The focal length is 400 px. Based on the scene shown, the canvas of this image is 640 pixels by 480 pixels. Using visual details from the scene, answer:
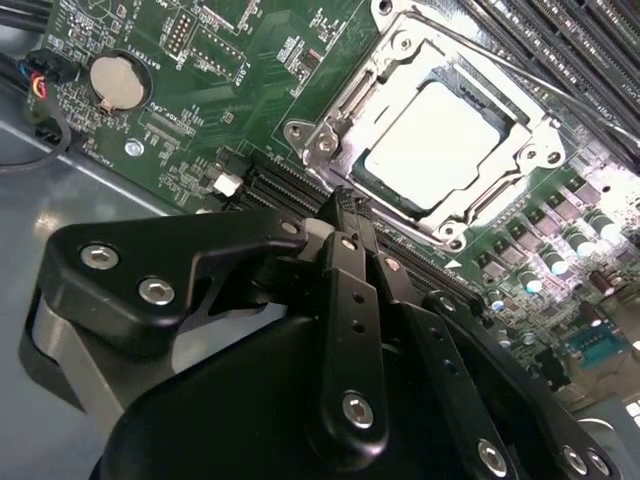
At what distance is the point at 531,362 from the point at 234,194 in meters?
0.202

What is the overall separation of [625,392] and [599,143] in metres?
0.132

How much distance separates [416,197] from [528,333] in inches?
4.69

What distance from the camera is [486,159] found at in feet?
0.526

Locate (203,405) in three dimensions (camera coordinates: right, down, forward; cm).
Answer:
(-1.7, 2.5, 6.0)

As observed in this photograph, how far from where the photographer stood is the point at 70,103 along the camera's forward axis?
6.27 inches

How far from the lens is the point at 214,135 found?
0.542 feet

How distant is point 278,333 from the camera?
0.081 metres

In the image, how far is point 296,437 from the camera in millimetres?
62

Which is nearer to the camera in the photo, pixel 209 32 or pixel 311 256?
pixel 311 256

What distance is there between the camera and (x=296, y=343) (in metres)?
0.080

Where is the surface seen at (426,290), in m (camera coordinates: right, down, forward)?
(0.056, 0.027, 0.205)

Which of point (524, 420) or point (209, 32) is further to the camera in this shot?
point (209, 32)

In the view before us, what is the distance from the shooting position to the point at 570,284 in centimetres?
20.4

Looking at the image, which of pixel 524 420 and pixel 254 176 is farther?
pixel 254 176

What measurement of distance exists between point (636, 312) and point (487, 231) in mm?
87

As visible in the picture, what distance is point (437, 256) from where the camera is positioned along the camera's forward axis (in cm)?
19.6

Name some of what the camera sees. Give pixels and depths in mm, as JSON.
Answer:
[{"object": "coin battery", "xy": [118, 80], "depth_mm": 148}, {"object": "cpu cover", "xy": [395, 56], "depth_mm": 141}]
